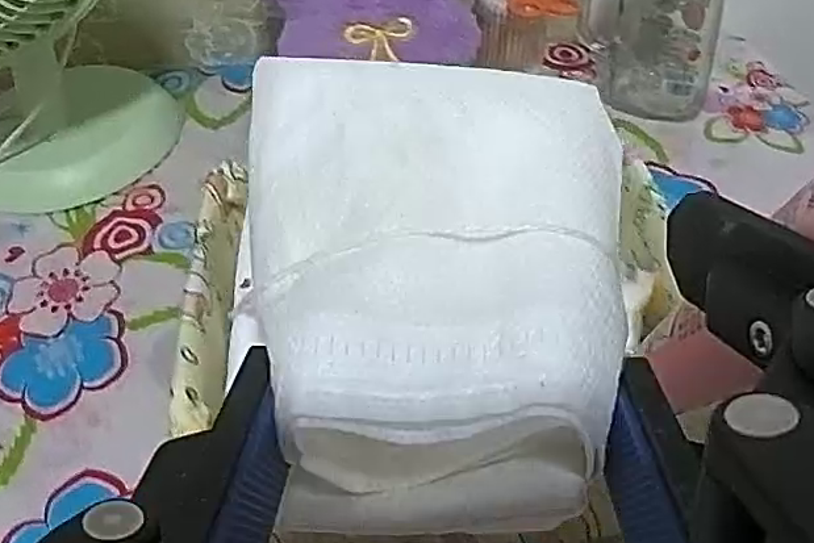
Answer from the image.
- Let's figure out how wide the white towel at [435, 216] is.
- About 5.4 cm across.
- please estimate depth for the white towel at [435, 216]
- Roughly 12.3 cm.
